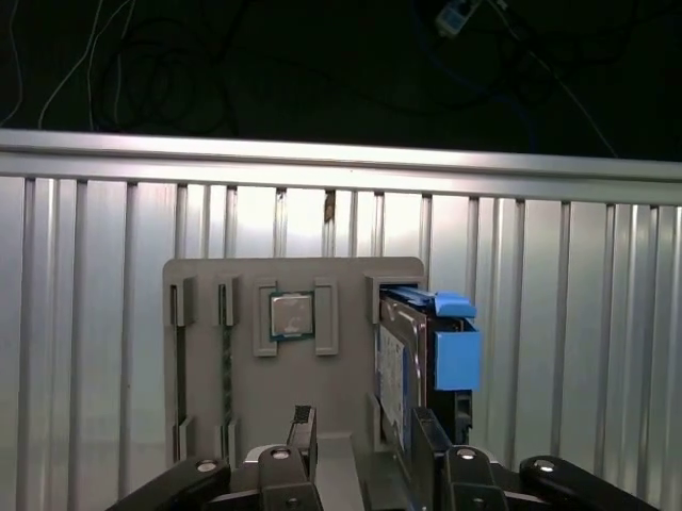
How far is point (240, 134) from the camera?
114.5cm

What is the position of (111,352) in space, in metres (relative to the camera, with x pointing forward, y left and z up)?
(0.335, 0.184, -0.074)

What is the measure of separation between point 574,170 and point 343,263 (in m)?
0.209

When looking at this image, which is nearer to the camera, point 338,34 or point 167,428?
point 167,428

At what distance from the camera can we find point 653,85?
3.916ft

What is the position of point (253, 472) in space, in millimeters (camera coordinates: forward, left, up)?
(108, 23, -54)

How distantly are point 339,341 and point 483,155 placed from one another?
0.629ft

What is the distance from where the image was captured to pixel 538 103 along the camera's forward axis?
1.180 metres

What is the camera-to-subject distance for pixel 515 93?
117.5 centimetres

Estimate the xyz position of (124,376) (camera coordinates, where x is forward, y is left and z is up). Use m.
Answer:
(0.336, 0.174, -0.093)

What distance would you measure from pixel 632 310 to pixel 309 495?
37.0 centimetres

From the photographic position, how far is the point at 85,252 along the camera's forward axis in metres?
0.333

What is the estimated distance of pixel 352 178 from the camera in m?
0.344

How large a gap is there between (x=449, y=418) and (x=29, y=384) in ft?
1.084

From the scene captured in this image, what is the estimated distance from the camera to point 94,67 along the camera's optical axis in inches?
44.49

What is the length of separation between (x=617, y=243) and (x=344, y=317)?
241 mm

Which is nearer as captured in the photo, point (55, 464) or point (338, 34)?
point (55, 464)

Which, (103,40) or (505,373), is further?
(103,40)

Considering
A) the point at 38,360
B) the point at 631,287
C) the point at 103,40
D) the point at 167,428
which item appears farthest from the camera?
the point at 103,40

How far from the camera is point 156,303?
0.337 m

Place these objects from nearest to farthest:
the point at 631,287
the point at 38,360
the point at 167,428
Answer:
the point at 167,428 < the point at 38,360 < the point at 631,287

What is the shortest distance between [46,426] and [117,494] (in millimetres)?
79

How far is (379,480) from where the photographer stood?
336 mm
